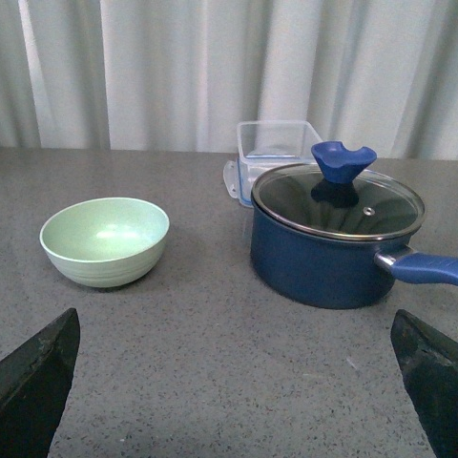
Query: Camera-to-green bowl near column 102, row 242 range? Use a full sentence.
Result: Seen from the camera, the green bowl lies at a depth of 45.8 cm.
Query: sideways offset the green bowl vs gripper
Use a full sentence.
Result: Laterally, the green bowl lies away from the gripper tips by 12.3 cm to the left.
